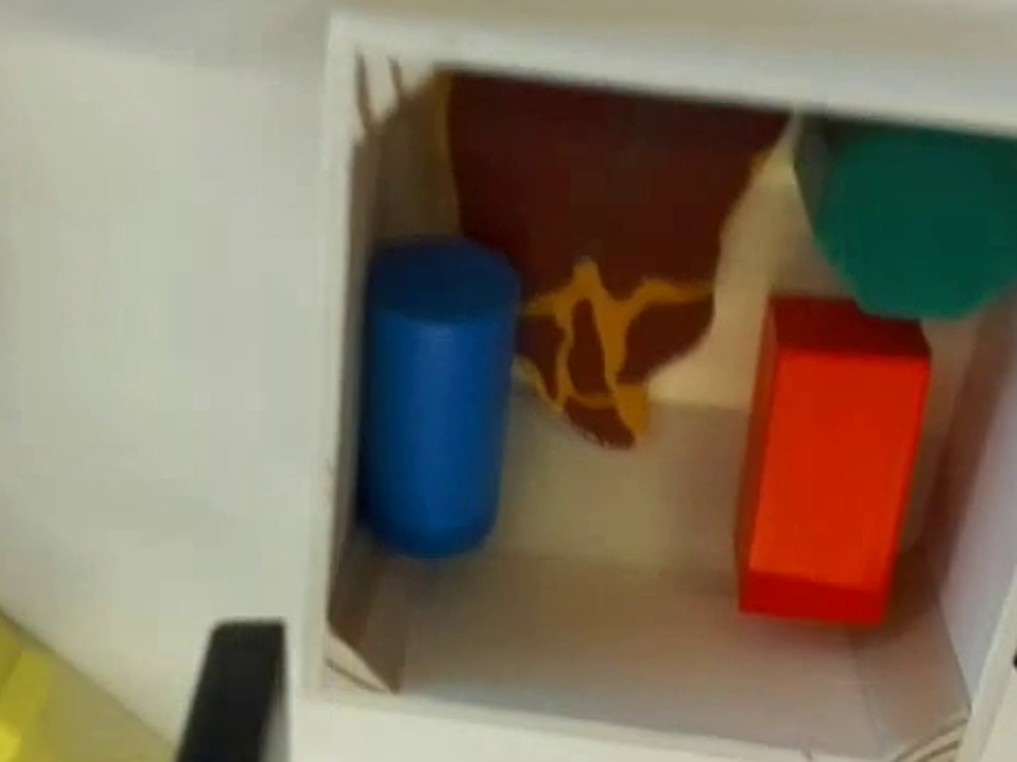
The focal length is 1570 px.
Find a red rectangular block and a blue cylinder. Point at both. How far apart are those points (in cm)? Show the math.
Red rectangular block: pixel (835, 456), depth ≈ 29.8 cm
Blue cylinder: pixel (434, 400), depth ≈ 29.4 cm
Offset across the image ≈ 7.7 cm
Depth offset = 29.8 - 29.4 = 0.4 cm
Straight-line distance = √(offset across the image² + depth offset²) = √(7.7² + 0.4²) = 7.7 cm
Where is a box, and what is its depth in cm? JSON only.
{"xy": [625, 713], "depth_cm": 30.1}
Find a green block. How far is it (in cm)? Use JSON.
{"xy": [936, 217], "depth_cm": 26.8}
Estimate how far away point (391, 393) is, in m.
0.296
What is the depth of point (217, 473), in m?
0.352
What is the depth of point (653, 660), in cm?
31.5
